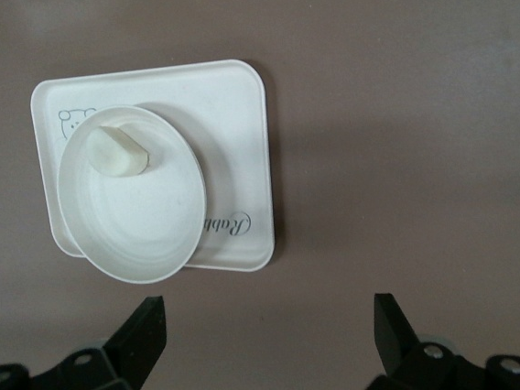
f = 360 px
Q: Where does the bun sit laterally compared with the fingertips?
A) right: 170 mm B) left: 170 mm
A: B
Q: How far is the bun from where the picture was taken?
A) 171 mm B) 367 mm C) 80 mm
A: B
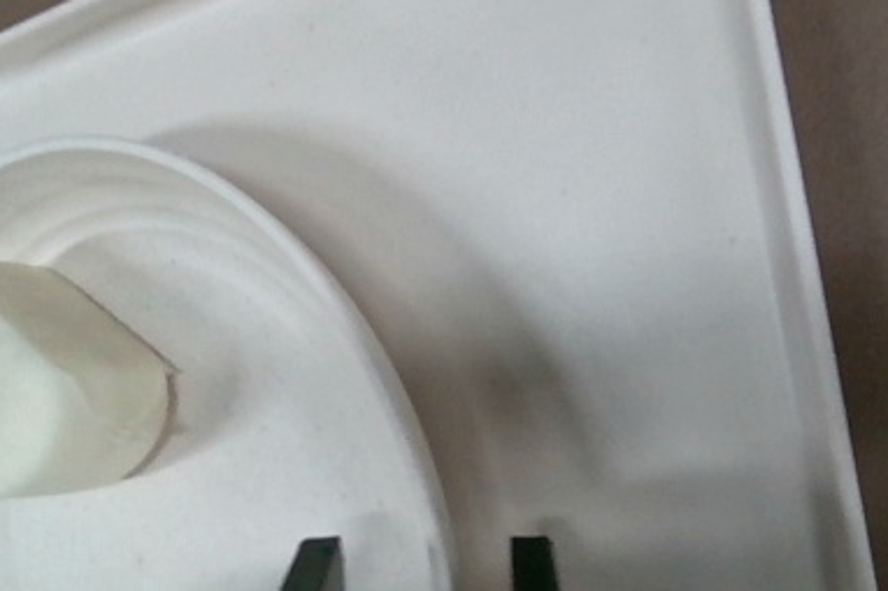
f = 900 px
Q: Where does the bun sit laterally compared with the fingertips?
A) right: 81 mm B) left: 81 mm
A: B
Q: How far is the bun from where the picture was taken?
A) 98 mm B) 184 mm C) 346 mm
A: B
